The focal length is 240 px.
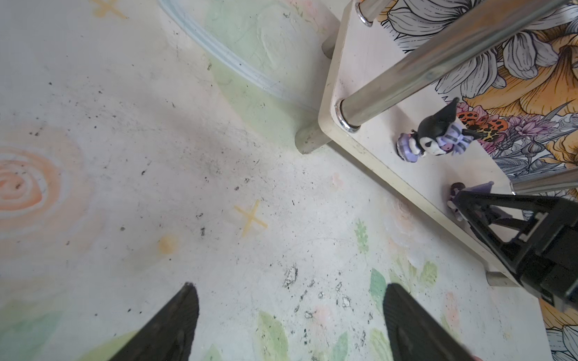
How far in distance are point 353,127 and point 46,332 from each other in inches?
8.76

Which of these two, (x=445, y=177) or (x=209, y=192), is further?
(x=445, y=177)

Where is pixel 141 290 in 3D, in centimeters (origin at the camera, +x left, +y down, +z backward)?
(8.9, 6.2, -14.8)

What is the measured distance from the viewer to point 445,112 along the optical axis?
19.1 centimetres

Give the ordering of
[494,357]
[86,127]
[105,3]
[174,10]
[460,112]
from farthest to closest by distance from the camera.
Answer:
[460,112], [494,357], [174,10], [105,3], [86,127]

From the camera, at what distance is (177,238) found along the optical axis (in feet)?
0.543

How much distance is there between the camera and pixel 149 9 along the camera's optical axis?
19.1 centimetres

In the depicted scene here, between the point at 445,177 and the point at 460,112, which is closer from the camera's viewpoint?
the point at 445,177

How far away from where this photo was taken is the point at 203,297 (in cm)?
16.7

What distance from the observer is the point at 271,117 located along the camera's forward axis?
0.781 feet

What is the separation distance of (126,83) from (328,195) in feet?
0.655

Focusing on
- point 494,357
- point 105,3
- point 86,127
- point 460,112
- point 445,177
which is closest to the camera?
point 86,127

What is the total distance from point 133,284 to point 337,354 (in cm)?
17.5

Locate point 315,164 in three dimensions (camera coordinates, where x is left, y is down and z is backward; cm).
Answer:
(-3.0, -1.7, -25.9)

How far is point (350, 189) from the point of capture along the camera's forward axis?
0.281 m

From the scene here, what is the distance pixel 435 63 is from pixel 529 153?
0.802m

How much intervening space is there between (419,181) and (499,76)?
18.78 inches

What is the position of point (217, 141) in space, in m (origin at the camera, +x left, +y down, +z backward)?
(0.060, -0.031, -0.199)

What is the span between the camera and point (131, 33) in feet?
0.587

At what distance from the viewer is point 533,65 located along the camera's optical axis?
0.471 metres

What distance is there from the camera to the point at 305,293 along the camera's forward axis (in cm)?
21.3

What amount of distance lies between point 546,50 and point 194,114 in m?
0.666

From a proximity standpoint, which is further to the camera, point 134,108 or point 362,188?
point 362,188
